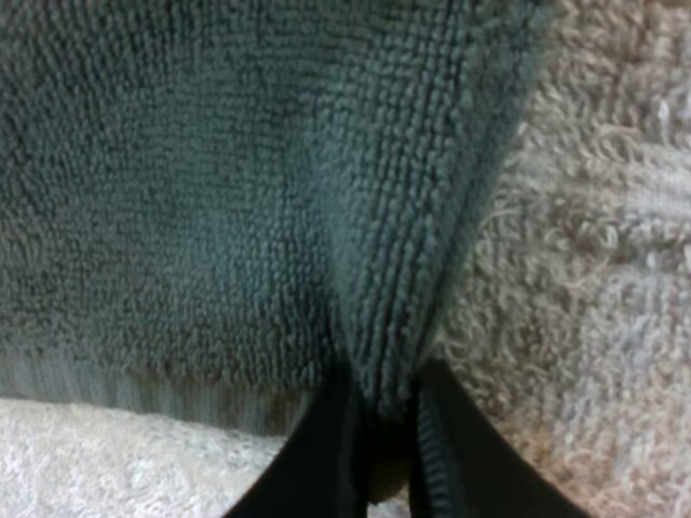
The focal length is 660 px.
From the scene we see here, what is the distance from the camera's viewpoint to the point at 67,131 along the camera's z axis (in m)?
0.143

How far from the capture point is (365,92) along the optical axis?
0.398ft

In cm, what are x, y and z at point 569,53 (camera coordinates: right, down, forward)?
(3.6, -3.6, 11.2)

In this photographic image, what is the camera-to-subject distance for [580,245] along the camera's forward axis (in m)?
0.119

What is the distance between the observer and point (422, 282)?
0.405ft

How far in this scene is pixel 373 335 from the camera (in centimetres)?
12.4

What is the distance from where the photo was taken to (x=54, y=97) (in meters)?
0.140

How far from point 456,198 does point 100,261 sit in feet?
0.265

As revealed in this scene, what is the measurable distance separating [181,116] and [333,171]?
0.116 ft

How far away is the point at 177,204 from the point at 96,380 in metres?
0.048

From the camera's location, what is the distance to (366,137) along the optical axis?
12.3 cm

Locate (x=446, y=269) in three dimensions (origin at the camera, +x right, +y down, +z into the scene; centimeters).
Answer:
(1.8, 0.0, 12.4)

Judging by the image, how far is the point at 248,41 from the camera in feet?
0.418

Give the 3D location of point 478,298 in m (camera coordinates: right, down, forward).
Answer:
(0.024, 0.006, 0.125)

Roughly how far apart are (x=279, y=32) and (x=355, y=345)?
0.200 ft

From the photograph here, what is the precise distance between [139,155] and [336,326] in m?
0.055

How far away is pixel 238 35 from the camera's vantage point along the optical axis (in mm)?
127

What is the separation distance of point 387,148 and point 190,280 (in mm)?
52
